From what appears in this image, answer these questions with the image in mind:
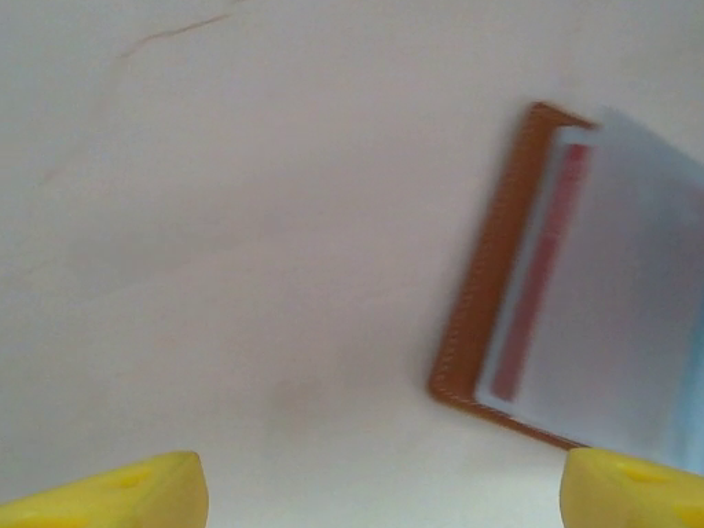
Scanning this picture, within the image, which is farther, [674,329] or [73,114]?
[73,114]

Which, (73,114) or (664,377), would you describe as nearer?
(664,377)

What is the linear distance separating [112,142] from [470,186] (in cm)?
12.5

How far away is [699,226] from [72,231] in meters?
0.214

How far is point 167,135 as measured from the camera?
191 mm

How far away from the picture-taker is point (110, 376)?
0.179 m

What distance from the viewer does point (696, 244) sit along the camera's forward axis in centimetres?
17.8

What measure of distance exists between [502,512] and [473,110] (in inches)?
5.29

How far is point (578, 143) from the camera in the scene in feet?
0.608

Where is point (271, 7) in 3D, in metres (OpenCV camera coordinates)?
(-0.029, -0.093, 0.198)

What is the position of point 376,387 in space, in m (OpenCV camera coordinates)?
(0.008, 0.040, 0.175)

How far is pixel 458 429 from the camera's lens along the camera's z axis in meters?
0.172

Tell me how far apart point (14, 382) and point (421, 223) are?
145mm

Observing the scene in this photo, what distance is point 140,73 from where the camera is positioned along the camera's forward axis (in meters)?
0.195

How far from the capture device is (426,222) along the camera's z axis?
0.183 m

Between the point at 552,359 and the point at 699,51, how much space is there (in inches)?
4.87

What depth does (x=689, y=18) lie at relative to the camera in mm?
191

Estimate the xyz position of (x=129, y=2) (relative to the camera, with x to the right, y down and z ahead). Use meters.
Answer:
(-0.080, -0.095, 0.200)

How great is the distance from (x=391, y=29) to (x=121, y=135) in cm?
10.2

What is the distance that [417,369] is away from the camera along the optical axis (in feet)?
0.576
